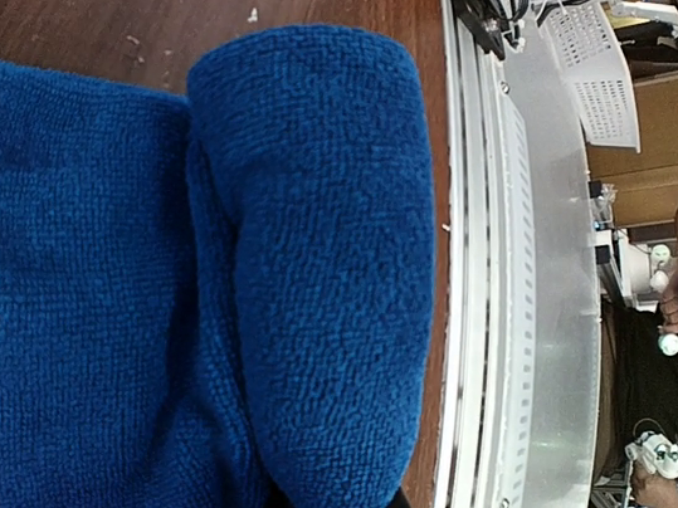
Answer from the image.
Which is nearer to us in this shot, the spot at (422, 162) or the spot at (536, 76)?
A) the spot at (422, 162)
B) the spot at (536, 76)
A)
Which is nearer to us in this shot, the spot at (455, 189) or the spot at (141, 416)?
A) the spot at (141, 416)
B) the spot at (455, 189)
A)
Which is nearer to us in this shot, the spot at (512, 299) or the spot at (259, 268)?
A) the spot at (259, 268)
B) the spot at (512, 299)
A)
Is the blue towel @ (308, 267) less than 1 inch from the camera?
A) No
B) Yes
A)
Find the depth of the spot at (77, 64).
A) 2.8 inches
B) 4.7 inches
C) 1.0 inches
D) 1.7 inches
A)
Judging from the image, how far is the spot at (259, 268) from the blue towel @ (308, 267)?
0.3 inches
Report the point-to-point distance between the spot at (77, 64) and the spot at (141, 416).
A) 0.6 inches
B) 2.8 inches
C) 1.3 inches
B)
